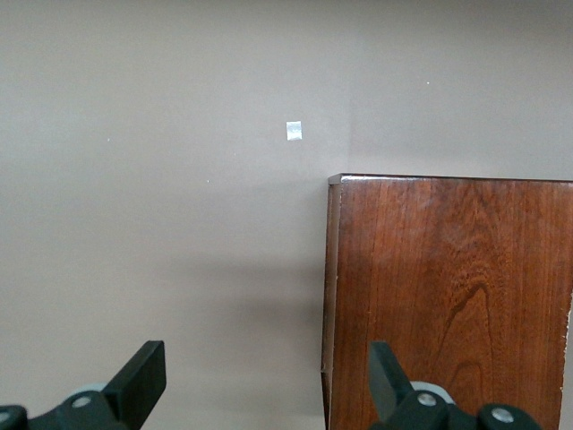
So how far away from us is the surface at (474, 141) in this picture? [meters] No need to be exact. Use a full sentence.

The camera sees the surface at (474, 141) at a depth of 0.56 m.

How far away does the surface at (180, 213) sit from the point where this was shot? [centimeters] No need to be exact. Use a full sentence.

Measured from the camera, the surface at (180, 213) is 59 cm away.

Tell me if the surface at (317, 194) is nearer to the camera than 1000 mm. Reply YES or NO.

YES

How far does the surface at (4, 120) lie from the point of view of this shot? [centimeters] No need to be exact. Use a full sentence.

The surface at (4, 120) has a depth from the camera of 58 cm.

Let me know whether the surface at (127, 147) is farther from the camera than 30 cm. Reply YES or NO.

YES

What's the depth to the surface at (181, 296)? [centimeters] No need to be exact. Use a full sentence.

From the viewpoint of this photo, the surface at (181, 296) is 60 cm away.

